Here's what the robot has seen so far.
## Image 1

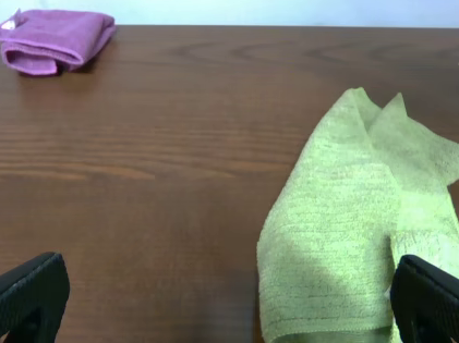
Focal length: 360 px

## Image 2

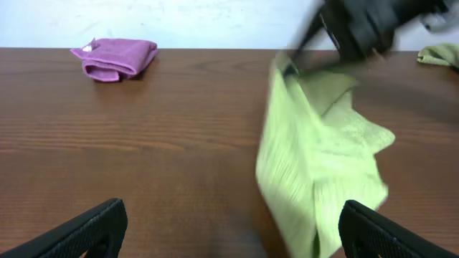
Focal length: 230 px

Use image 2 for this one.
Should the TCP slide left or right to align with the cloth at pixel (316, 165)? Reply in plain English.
Easy: right.

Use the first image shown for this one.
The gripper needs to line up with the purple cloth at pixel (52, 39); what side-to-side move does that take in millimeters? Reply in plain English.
Maybe 218 millimetres to the left.

